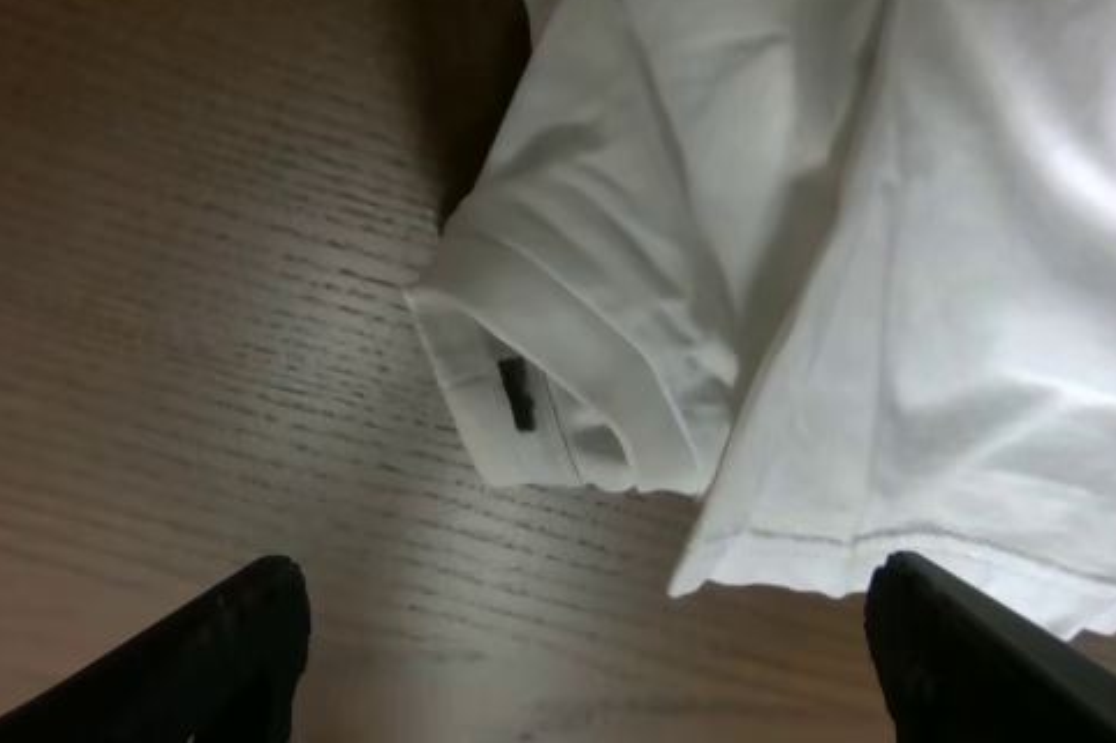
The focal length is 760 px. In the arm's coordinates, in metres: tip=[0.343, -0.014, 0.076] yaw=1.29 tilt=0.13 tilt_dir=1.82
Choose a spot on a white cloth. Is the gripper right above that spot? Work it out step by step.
White cloth: pixel (892, 214)
Where the gripper would land: (551, 359)
Offset right in the image ≈ 0.076 m
Offset up in the image ≈ 0.028 m
Image right, in the arm's axes = (cos(yaw), sin(yaw)) = (cos(1.29), sin(1.29)) = (0.277, 0.961)
Image up, in the arm's axes = (-sin(yaw), cos(yaw)) = (-0.961, 0.277)
Move = offset right × image right + offset up × image up = 0.076 × (0.277, 0.961) + 0.028 × (-0.961, 0.277) = (-0.006, 0.081) m
New position = tip + move = (0.343, -0.014) + (-0.006, 0.081) = (0.337, 0.067) m
Distance to move = √((-0.006)² + 0.081²) = 0.081 m
Lined up (within 0.02 m)? 0.081 ≥ 0.02, so no
